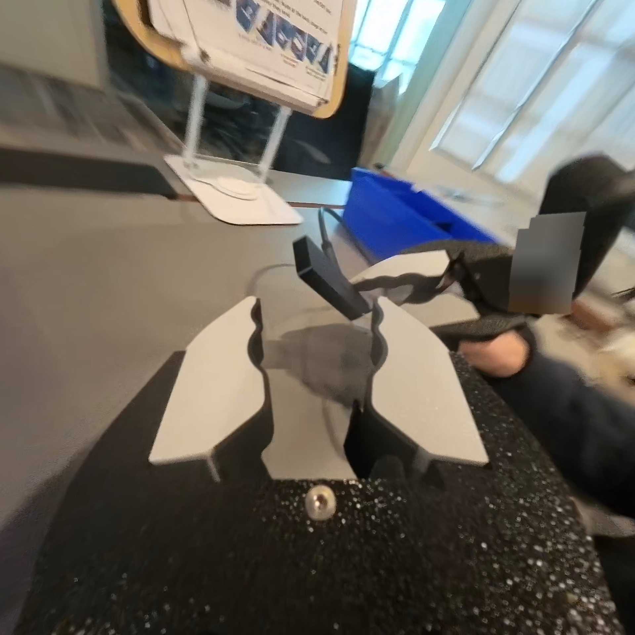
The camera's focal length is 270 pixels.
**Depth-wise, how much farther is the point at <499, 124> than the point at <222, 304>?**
~3032 millimetres

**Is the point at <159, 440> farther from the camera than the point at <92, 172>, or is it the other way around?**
The point at <92, 172>

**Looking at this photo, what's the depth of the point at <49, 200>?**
~285 millimetres

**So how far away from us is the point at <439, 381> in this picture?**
~80 millimetres

